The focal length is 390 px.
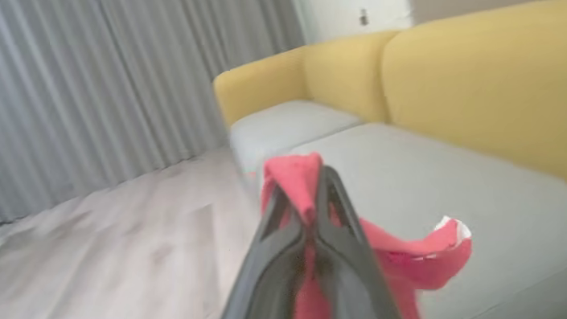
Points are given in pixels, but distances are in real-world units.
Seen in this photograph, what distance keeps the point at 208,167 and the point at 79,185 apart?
1.29 meters

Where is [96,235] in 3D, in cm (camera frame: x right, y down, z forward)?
(-113.2, 45.7, 245.4)

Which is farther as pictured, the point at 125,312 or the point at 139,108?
the point at 139,108

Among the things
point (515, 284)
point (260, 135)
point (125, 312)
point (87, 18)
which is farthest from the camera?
point (87, 18)

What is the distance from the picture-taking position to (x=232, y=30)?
3510mm

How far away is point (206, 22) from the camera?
11.318ft

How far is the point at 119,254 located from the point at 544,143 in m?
1.96

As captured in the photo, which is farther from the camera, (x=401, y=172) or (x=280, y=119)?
(x=280, y=119)

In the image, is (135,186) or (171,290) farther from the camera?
(135,186)

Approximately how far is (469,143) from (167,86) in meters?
2.90

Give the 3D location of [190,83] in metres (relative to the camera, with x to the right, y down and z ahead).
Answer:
(-0.825, -0.678, 3.534)

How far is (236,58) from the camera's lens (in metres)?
3.56

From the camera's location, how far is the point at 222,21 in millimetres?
3474

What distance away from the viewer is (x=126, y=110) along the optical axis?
347.8 centimetres

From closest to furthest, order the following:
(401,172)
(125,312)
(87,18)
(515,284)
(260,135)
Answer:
1. (515,284)
2. (401,172)
3. (125,312)
4. (260,135)
5. (87,18)

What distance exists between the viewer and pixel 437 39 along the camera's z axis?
3.893 feet

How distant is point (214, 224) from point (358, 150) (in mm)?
1028

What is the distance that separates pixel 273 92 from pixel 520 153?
6.532ft

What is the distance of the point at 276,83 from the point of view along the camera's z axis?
2747mm

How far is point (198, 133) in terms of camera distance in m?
3.64

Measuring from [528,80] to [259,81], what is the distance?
6.752ft

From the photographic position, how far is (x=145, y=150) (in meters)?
3.58

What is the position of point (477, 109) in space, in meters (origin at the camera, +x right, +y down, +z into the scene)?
(0.541, -0.139, 1.057)
